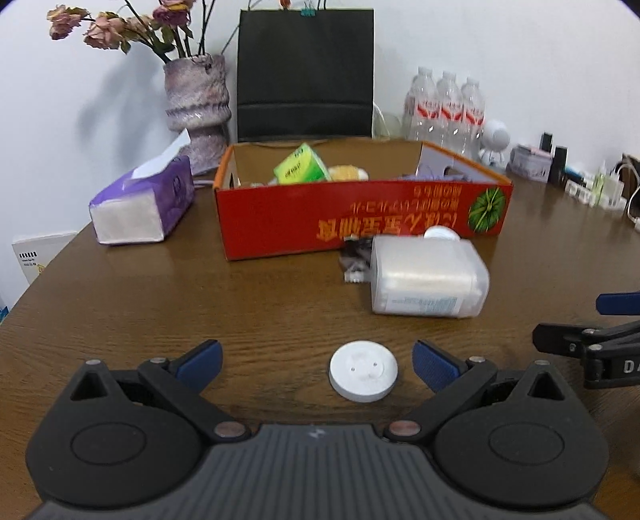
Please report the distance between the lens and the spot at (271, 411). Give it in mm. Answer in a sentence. From the viewpoint of this photo, the spot at (271, 411) is 152 millimeters away.
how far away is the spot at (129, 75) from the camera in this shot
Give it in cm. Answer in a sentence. Relative to the camera, the spot at (129, 75) sits at a depth of 49.0 centimeters.
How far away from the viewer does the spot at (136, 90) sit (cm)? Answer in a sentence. The spot at (136, 90) has a depth from the camera of 51.6 centimeters.
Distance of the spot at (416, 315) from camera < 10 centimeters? no
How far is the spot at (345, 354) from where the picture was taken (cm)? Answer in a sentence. The distance between the lens and the spot at (345, 354) is 17.5 centimeters.
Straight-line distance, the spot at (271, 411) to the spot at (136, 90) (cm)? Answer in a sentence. In the real scene, the spot at (271, 411) and the spot at (136, 90) are separated by 73.8 centimeters, point to point.
